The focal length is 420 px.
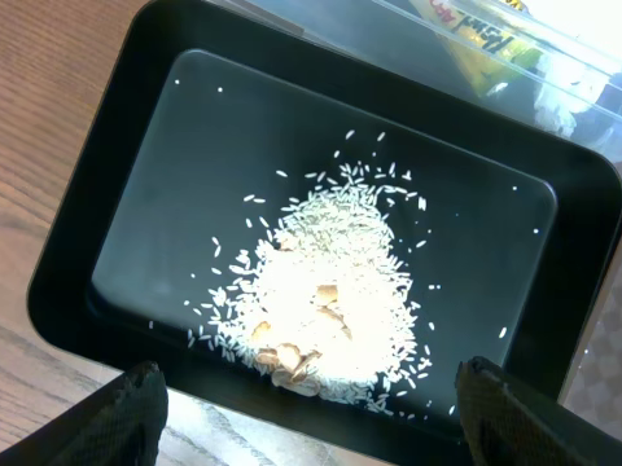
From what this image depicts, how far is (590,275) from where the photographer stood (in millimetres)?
222

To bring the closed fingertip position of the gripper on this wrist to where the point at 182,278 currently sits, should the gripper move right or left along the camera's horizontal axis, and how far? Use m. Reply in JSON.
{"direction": "left", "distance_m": 0.073}

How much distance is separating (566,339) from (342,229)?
0.435 feet

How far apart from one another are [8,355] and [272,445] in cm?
16.2

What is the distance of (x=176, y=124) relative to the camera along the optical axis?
0.244m

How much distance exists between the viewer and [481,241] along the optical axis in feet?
0.832

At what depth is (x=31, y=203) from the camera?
0.791ft

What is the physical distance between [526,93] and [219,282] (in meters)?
0.192

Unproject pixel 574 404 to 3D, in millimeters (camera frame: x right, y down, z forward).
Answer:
(160, 105, 254)

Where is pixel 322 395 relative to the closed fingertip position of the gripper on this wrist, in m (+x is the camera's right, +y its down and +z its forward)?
(0.008, 0.060, 0.148)

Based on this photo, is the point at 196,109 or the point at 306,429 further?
the point at 196,109

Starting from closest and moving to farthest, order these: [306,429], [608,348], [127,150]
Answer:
[306,429] → [127,150] → [608,348]

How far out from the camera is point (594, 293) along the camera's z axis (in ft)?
0.708

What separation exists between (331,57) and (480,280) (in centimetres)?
15.4

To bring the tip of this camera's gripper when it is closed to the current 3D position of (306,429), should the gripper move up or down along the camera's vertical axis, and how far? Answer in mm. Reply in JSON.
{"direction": "down", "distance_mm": 65}

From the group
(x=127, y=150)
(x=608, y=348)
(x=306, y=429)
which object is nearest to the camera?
(x=306, y=429)

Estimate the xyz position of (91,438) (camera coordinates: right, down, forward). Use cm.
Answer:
(-3.5, 3.3, 6.7)

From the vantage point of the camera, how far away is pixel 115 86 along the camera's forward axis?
0.680 feet

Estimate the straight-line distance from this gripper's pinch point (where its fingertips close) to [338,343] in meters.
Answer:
0.150

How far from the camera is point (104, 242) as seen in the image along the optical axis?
0.241m

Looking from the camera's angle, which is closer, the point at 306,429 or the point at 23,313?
the point at 306,429

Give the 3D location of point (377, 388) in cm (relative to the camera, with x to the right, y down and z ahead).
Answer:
(3.9, 9.2, 24.8)

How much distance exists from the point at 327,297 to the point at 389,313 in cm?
3.9

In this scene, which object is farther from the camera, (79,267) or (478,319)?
(478,319)

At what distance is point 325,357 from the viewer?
9.46 inches

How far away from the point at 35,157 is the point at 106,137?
62 millimetres

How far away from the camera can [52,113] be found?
243 millimetres
